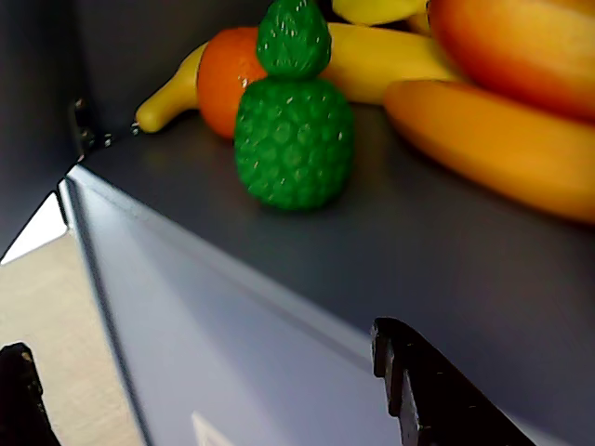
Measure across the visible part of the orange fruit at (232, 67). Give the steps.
Real size ≈ 4.3 cm
Edge pixels: (204, 118), (255, 27)
Size in the image = √((255 − 204)² + (118 − 27)²) = 104 px
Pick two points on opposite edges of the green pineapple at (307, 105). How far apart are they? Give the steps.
Real size ≈ 3.5 cm
Edge pixels: (239, 105), (349, 105)
Size in the image = 349 − 239 = 110 px
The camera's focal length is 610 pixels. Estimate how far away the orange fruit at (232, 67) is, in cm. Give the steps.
Depth = focal length × real size / size in the image = 610 × 4.3 / 104 = 25.2 cm
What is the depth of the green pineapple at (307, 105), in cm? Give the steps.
Depth = focal length × real size / size in the image = 610 × 3.5 / 110 = 19.4 cm
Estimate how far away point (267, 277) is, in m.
0.185
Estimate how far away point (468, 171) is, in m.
0.200
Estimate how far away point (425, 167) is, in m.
0.226
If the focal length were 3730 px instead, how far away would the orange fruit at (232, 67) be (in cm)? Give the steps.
Depth = focal length × real size / size in the image = 3730 × 4.3 / 104 = 154.2 cm
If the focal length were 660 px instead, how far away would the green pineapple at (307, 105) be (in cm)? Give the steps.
Depth = focal length × real size / size in the image = 660 × 3.5 / 110 = 21.0 cm
